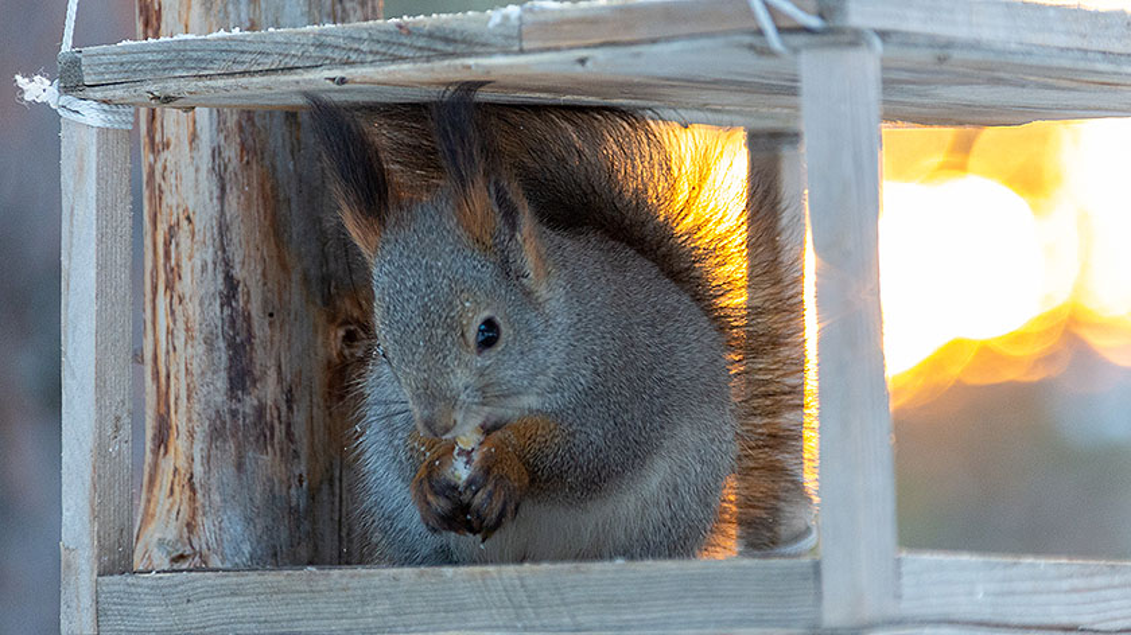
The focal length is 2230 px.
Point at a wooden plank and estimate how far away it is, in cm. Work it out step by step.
Position in the image: (847, 334)
Edge pixels: (839, 47), (859, 624)
Size in pixels = √((859 - 839)² + (624 - 47)²) = 577 px
True size ≈ 19.0 cm
Depth = focal length · true size / size in pixels = 2230 · 19.0 / 577 = 73.4 cm
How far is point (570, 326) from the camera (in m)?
0.95
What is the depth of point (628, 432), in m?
0.95
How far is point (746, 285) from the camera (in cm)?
104.2
